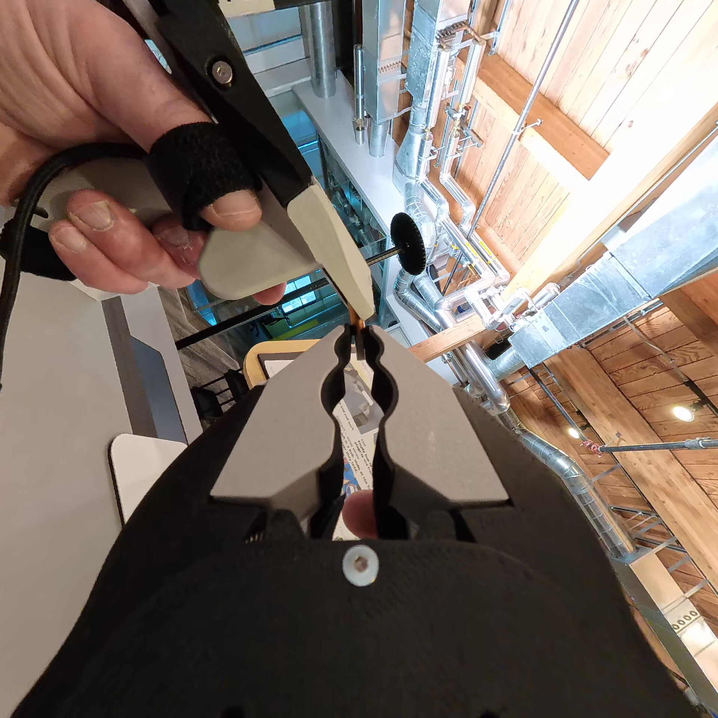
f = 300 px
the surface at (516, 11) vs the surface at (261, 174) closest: surface at (261, 174)
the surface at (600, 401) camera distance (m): 2.75
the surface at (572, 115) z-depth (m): 2.18
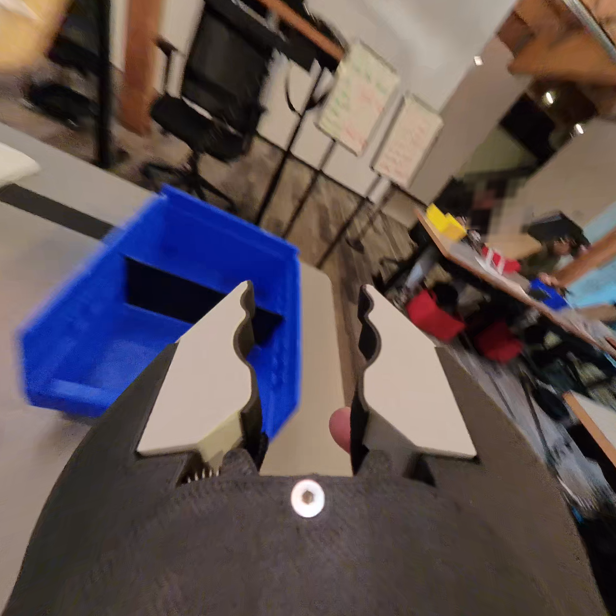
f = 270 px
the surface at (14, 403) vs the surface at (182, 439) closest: surface at (182, 439)
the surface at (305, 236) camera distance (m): 2.63
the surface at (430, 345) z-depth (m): 0.09
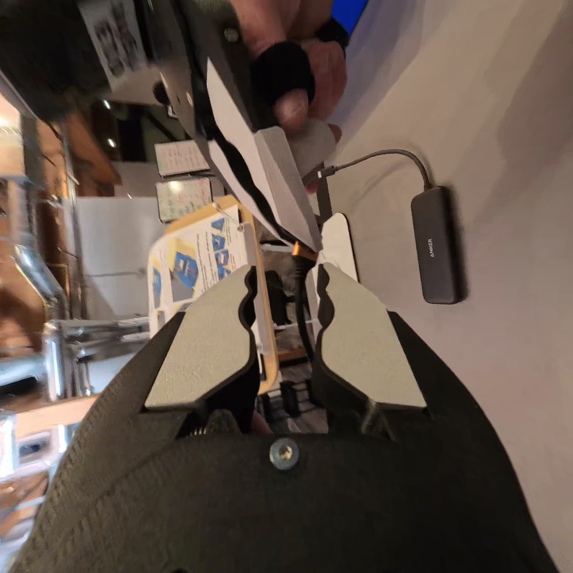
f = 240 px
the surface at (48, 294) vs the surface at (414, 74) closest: surface at (414, 74)
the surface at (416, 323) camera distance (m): 0.30
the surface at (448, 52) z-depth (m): 0.22
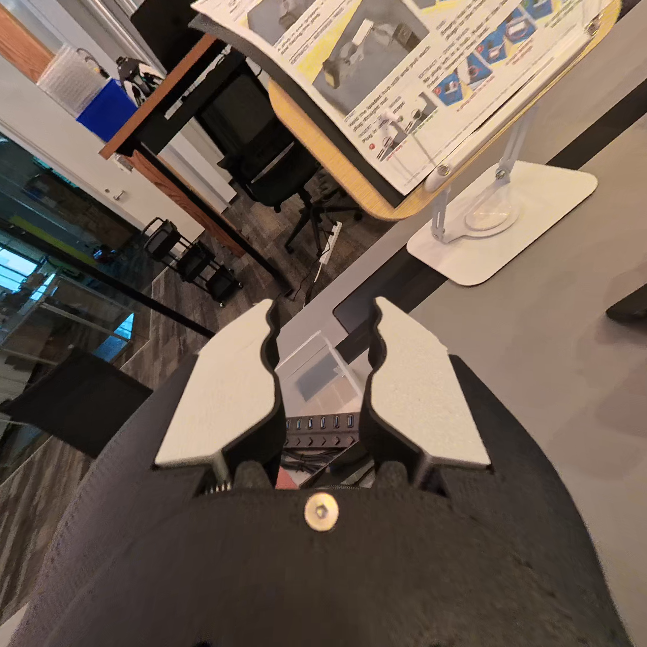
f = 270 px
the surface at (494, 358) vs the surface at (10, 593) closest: surface at (494, 358)
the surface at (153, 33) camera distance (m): 1.09
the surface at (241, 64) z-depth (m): 1.59
